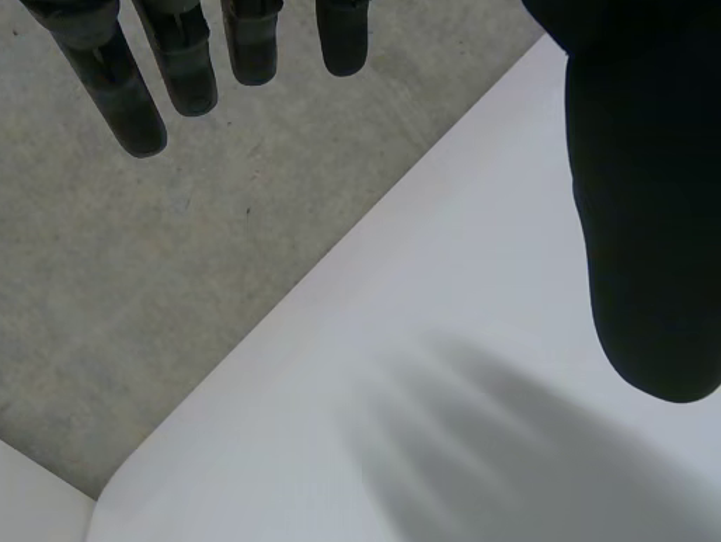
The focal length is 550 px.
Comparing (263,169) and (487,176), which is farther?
(263,169)

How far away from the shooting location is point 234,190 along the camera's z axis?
0.615 metres

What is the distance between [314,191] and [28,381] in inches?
14.68

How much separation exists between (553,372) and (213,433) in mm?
344

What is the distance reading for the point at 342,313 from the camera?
48.3 centimetres

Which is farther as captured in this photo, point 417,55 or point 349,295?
point 417,55

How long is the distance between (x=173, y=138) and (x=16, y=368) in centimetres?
29.6

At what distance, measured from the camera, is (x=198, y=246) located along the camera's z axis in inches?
24.16

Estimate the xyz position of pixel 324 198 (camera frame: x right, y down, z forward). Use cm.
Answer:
(-4.2, -8.4, 64.8)

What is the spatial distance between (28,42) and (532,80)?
0.503 m

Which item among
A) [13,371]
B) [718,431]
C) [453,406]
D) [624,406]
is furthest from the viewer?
[13,371]

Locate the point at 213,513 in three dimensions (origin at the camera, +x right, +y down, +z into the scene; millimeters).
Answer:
(-104, 173, 387)

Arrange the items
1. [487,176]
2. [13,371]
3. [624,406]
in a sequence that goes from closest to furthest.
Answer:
1. [624,406]
2. [487,176]
3. [13,371]

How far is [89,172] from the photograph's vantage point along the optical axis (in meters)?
0.567

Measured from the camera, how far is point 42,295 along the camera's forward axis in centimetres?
57.4

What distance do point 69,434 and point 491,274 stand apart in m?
0.514

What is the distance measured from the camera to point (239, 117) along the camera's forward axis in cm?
60.3

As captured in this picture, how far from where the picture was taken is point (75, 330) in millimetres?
590

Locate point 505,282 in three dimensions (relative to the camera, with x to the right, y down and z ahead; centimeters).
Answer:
(8.8, 0.7, 33.4)

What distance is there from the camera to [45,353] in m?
0.584

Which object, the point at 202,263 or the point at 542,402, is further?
the point at 202,263

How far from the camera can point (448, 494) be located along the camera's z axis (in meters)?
0.246

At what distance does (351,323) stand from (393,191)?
243 millimetres
